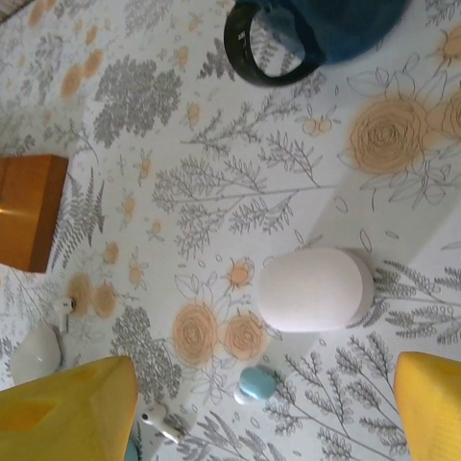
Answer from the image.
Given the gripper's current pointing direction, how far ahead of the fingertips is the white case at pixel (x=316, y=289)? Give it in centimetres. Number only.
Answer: 8.1
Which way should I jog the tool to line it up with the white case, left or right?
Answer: right
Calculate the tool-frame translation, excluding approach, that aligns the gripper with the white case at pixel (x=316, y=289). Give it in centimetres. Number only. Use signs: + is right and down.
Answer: [2.6, 3.0]
